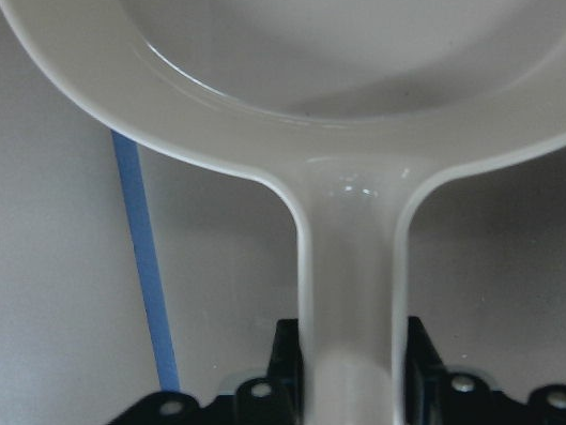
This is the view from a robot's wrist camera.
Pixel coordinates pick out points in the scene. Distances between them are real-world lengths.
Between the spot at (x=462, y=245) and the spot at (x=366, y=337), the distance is 3.5in.
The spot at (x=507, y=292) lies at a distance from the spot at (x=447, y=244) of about 1.4in.
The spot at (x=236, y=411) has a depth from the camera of 3.9in.
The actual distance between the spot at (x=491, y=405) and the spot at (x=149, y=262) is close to 6.5in.
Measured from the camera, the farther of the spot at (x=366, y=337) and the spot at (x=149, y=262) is the spot at (x=149, y=262).
